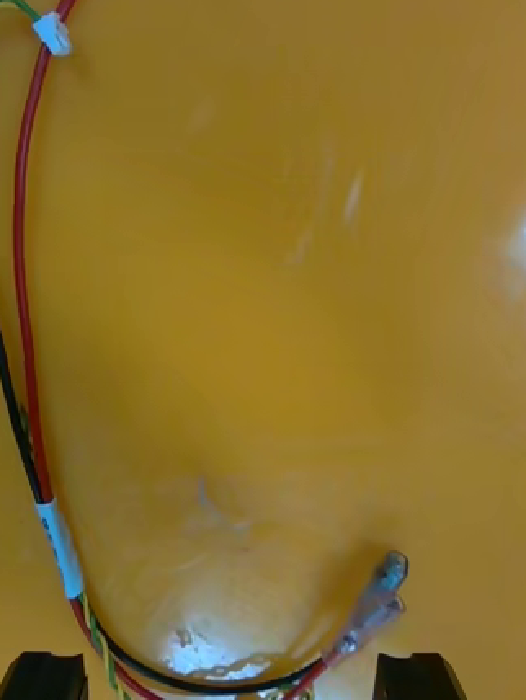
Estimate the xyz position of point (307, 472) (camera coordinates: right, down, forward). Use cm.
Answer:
(0.9, 2.5, 13.3)

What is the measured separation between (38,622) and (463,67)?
0.14m

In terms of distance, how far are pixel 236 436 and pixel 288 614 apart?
45 mm

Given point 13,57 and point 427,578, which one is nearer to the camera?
point 13,57

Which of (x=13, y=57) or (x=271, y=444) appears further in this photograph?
(x=271, y=444)

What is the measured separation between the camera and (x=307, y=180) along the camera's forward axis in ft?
0.38

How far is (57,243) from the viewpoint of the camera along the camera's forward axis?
0.12 metres

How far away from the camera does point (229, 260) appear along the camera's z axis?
120 mm

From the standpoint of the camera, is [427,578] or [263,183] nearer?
[263,183]

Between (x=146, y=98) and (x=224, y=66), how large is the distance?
0.01m

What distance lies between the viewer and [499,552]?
14.0 cm

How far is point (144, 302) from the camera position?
12.2 cm

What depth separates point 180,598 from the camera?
0.14 meters

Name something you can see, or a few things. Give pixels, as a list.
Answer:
- cables [26, 330]

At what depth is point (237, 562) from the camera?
0.14m

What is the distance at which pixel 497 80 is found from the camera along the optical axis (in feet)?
0.37

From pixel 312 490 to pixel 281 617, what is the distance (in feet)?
0.11

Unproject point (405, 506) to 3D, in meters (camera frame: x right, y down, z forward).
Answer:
(0.030, 0.033, 0.136)
